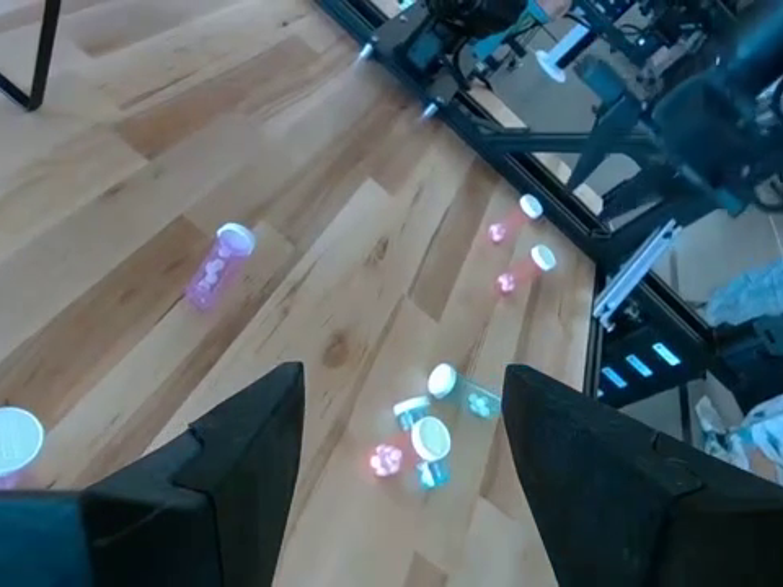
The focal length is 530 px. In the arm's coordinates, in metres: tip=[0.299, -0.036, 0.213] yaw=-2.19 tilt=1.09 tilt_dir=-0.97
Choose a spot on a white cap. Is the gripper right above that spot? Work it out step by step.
White cap: at (5, 432)
Going straight down, the gripper lands at: (138, 561)
Gap right in the image: about -0.074 m
Gap up in the image: about 0.030 m
Image right, in the arm's axes = (cos(yaw), sin(yaw)) = (cos(-2.19), sin(-2.19)) = (-0.580, -0.814)
Image up, in the arm's axes = (-sin(yaw), cos(yaw)) = (0.814, -0.580)
Move = gap right * image right + gap up * image up = -0.074 * (-0.580, -0.814) + 0.030 * (0.814, -0.580) = (0.067, 0.043) m
Target = tip + move = (0.299, -0.036) + (0.067, 0.043) = (0.366, 0.007) m
Length of the move = sqrt(0.067^2 + 0.043^2) = 0.080 m
Lined up (within 0.02 m)? 0.080 >= 0.02, so no
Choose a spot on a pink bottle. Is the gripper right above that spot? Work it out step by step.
Pink bottle: at (237, 242)
Going straight down, the gripper lands at: (138, 561)
Gap right in the image: about 0.012 m
Gap up in the image: about 0.206 m
Image right, in the arm's axes = (cos(yaw), sin(yaw)) = (cos(-2.19), sin(-2.19)) = (-0.580, -0.814)
Image up, in the arm's axes = (-sin(yaw), cos(yaw)) = (0.814, -0.580)
Move = gap right * image right + gap up * image up = 0.012 * (-0.580, -0.814) + 0.206 * (0.814, -0.580) = (0.161, -0.129) m
Target = tip + move = (0.299, -0.036) + (0.161, -0.129) = (0.460, -0.165) m
Length of the move = sqrt(0.161^2 + (-0.129)^2) = 0.206 m
Lined up (within 0.02 m)? 0.206 >= 0.02, so no
